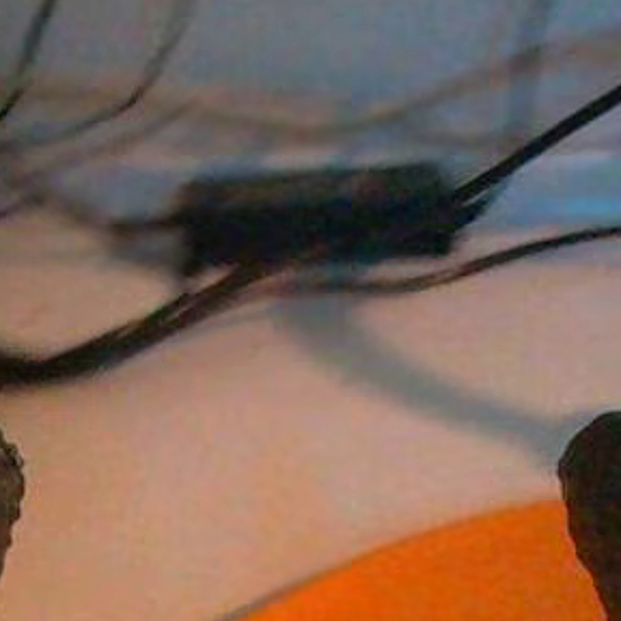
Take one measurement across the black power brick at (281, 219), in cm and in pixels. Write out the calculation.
Actual size ≈ 14.2 cm
Edge pixels: (169, 226), (477, 208)
Size in the image = √((477 − 169)² + (226 − 208)²) = 309 px
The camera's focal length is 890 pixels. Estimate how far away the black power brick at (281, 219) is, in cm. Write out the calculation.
Depth = focal length × actual size ÷ size in the image = 890 × 14.2 ÷ 309 = 40.9 cm
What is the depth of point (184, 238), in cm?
40.1
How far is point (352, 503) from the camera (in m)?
0.27
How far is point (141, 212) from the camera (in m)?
0.45
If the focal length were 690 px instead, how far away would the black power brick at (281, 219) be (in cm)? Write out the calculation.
Depth = focal length × actual size ÷ size in the image = 690 × 14.2 ÷ 309 = 31.7 cm
